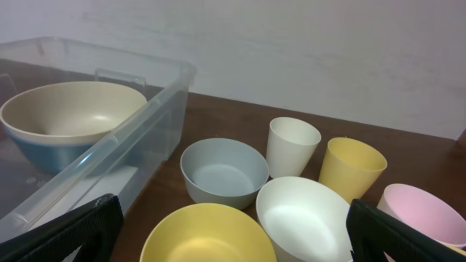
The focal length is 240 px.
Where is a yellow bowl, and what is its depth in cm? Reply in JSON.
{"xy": [207, 233], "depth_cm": 26.2}
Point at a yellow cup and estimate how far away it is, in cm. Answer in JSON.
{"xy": [338, 177], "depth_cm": 31.1}
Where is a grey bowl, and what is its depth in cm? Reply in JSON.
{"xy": [223, 166], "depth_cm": 38.0}
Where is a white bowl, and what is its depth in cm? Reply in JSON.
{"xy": [60, 116], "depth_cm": 35.4}
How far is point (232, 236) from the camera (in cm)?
25.7
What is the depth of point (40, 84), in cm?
38.8
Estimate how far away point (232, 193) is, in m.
0.34
